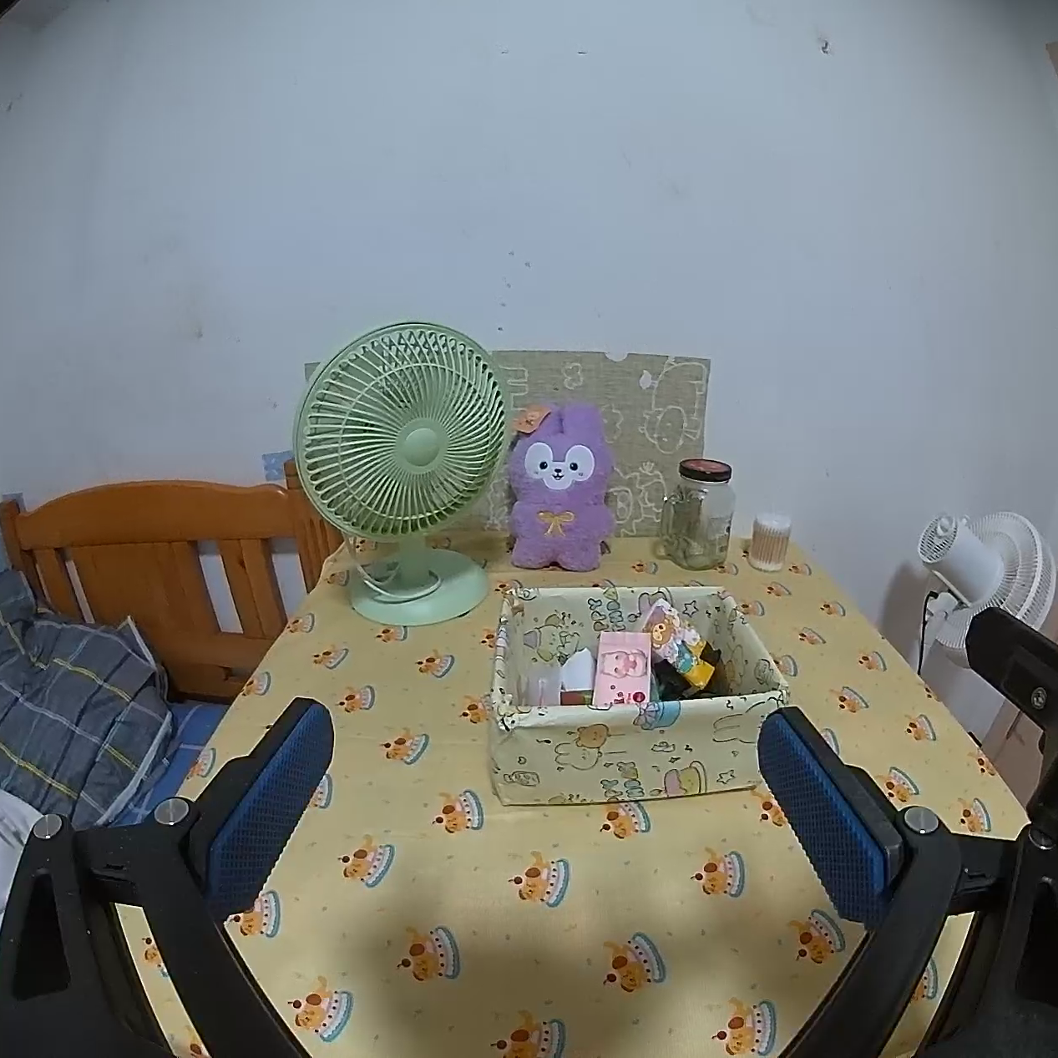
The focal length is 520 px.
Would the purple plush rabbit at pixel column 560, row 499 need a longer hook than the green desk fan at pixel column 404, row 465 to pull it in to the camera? yes
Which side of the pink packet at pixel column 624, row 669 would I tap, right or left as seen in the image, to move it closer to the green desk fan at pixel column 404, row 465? right
